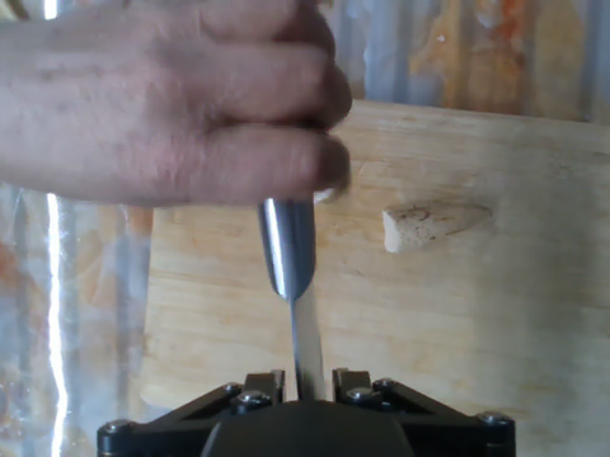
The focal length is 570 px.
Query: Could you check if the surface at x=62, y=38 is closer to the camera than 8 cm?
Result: no
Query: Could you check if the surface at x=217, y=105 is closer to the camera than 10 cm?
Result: no
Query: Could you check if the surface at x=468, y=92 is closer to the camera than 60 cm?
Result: yes
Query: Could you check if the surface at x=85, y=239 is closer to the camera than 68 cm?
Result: yes
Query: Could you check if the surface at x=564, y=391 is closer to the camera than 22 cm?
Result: no
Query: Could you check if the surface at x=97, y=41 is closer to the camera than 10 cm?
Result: no
